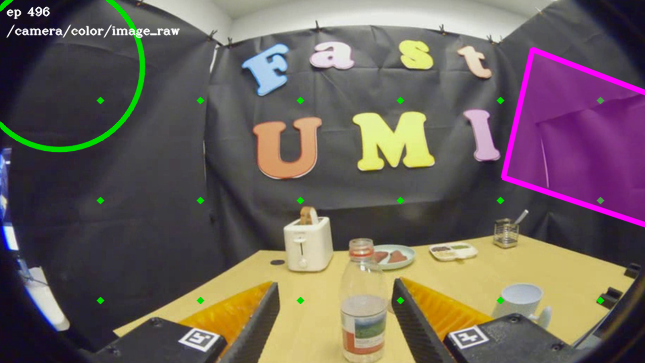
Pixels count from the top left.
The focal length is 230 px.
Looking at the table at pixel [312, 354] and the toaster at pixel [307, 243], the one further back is the toaster.
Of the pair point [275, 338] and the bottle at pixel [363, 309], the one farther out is point [275, 338].
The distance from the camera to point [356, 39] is 110.5cm.
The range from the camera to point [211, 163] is 102.9cm.
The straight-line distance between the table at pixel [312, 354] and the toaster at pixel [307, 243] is 42.3cm.
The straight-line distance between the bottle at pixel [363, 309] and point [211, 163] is 103.8cm.
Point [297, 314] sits 38.9cm from the camera.
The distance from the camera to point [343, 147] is 99.7cm.
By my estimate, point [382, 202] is 93.1cm from the camera.
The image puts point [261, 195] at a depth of 101.0cm.
